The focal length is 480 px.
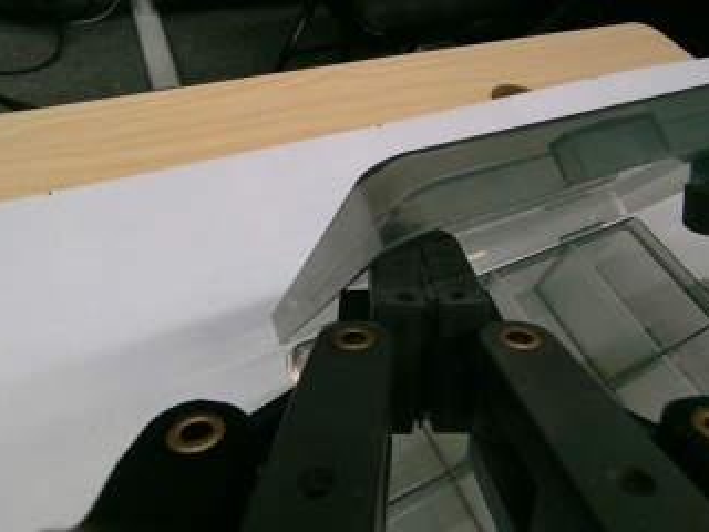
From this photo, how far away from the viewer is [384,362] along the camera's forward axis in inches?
2.73

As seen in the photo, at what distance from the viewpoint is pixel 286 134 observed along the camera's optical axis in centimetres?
34.1

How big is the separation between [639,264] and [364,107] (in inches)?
8.93

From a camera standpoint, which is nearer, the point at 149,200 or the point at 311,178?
the point at 149,200

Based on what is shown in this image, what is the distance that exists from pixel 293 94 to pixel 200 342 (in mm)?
220

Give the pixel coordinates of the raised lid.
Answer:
(484,185)

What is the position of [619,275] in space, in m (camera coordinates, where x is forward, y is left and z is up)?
(0.234, -0.133, -0.005)

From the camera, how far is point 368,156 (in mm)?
308

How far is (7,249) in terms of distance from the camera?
241 millimetres

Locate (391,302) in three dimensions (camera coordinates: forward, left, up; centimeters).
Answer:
(8.3, -0.6, -0.6)

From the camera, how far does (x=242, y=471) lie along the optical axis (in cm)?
6.1

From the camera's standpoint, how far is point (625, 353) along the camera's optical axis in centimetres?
21.1

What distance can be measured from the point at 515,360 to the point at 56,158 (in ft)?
1.05

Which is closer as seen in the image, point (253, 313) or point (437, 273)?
point (437, 273)

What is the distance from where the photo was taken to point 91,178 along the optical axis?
0.974 feet

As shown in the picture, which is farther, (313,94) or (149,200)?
(313,94)

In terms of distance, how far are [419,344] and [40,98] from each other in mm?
1409

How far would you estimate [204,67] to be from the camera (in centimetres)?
134.1
